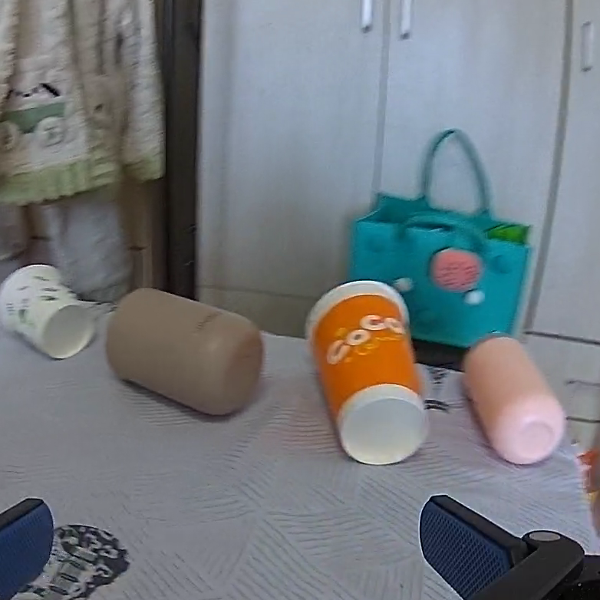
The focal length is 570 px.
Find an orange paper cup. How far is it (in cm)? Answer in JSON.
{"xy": [361, 346], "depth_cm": 39.3}
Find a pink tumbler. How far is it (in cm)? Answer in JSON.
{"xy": [523, 422], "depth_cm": 35.9}
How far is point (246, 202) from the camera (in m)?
1.11
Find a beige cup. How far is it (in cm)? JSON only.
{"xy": [37, 304], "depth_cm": 47.7}
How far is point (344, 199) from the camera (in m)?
1.05
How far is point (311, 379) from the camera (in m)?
0.48
